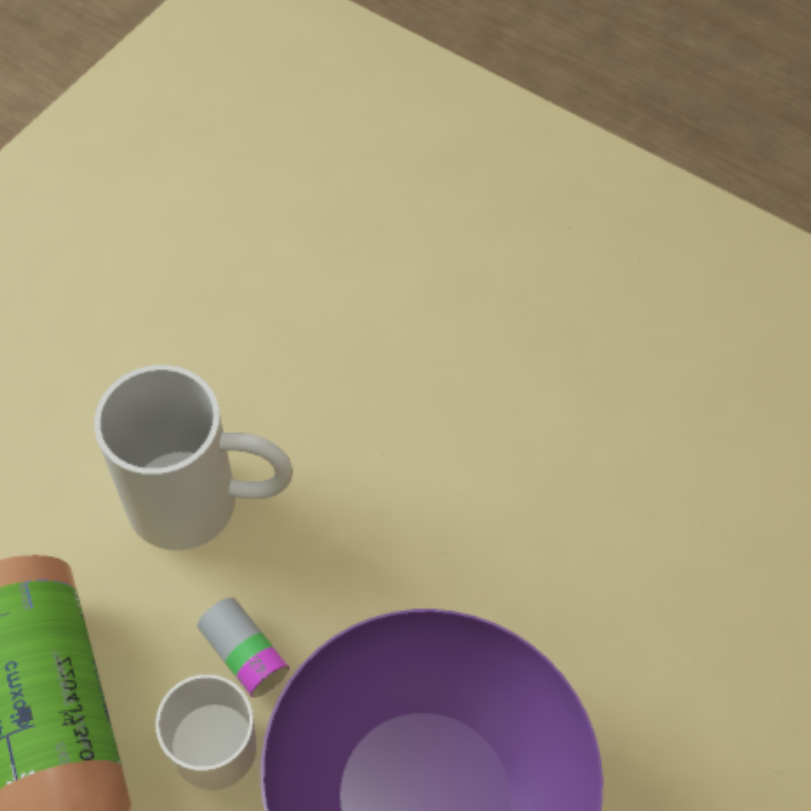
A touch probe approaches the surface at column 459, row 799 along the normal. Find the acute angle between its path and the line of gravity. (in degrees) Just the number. 0
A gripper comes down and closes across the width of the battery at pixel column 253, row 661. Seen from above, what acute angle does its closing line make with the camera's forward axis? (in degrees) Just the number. 50
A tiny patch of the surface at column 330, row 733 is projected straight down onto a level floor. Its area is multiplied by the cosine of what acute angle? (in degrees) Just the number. 45
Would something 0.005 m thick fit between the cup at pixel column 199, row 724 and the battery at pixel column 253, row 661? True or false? True
